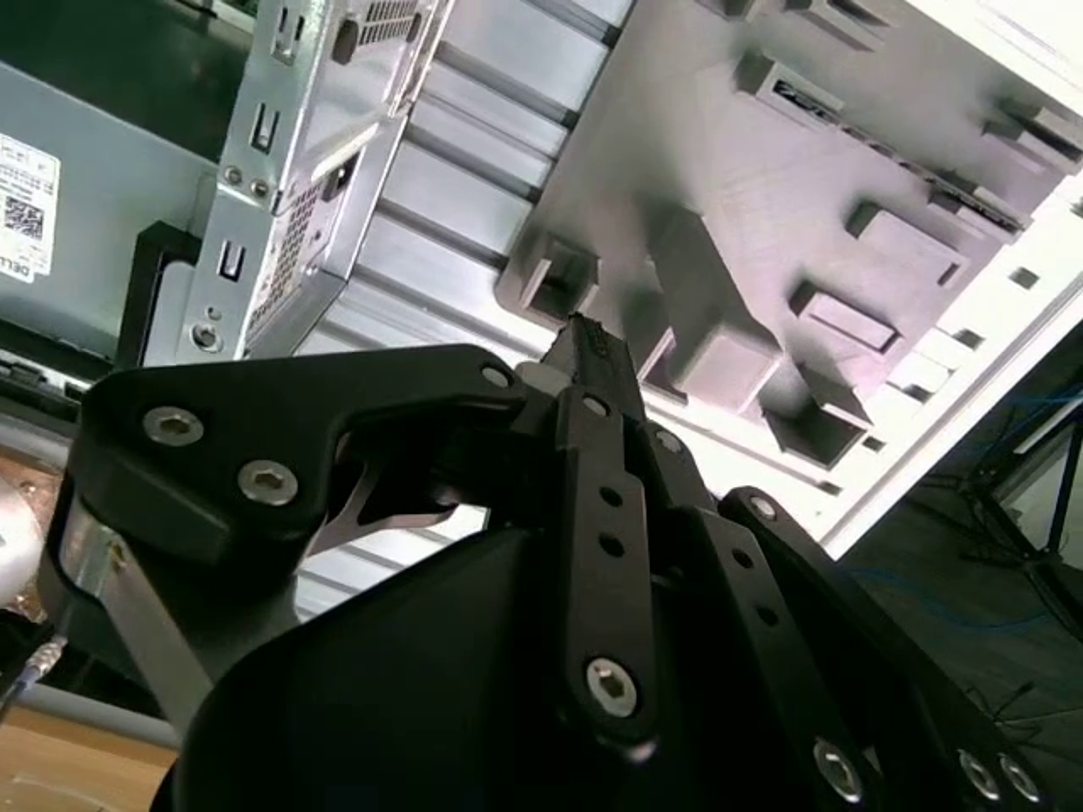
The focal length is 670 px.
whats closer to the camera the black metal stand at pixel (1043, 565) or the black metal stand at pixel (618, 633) The black metal stand at pixel (618, 633)
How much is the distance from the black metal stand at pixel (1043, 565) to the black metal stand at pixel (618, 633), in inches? Around 53.9 inches
